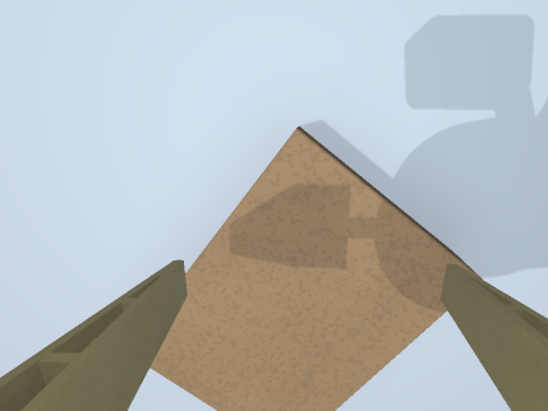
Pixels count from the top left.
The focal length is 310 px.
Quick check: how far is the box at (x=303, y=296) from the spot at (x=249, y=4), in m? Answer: 0.140 m
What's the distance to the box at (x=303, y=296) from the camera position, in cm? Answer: 15.0 cm
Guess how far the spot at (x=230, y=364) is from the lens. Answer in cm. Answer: 16.5 cm
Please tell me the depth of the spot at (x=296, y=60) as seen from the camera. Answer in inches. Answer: 6.0 in
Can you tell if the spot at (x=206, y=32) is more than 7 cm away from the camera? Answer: yes
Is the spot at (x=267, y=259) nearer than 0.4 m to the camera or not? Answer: yes
